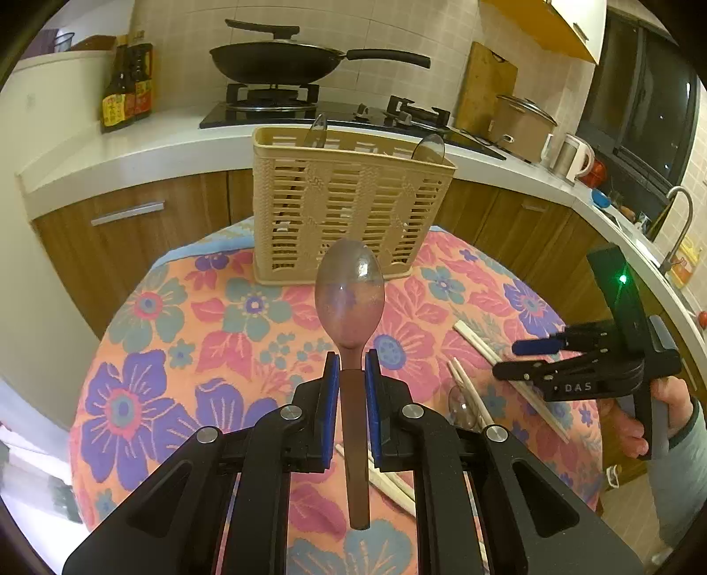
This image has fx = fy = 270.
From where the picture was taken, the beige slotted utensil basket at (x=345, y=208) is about 231 mm away.
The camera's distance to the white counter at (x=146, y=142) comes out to 283 mm.
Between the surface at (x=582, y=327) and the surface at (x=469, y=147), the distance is 519 mm.
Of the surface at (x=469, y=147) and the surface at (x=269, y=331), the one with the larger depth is the surface at (x=469, y=147).
